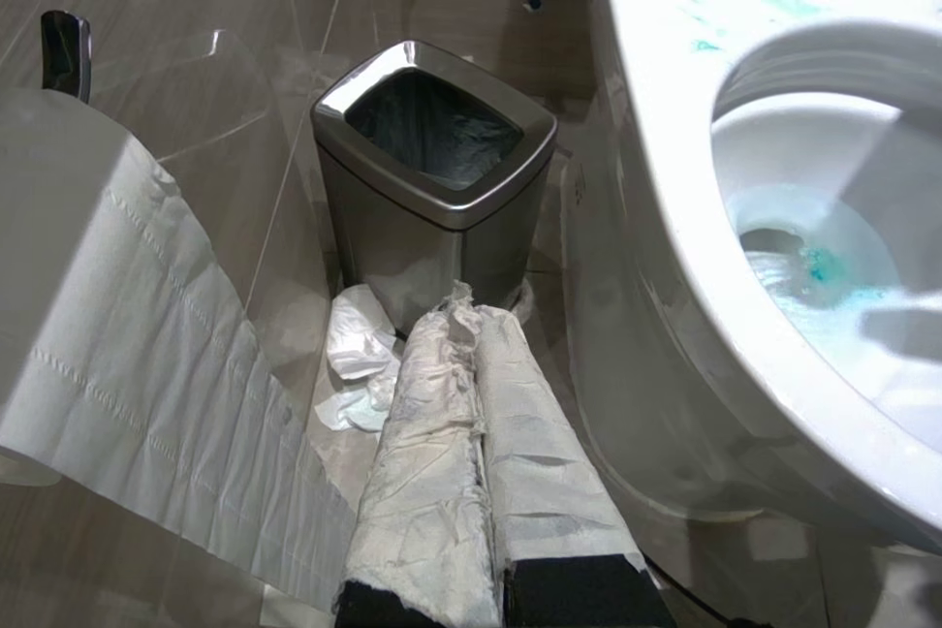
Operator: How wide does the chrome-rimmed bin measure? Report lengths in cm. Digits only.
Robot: 24.1
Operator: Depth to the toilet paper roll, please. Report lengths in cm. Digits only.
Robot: 15.5
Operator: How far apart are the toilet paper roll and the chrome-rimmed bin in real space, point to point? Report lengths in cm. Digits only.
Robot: 47.5
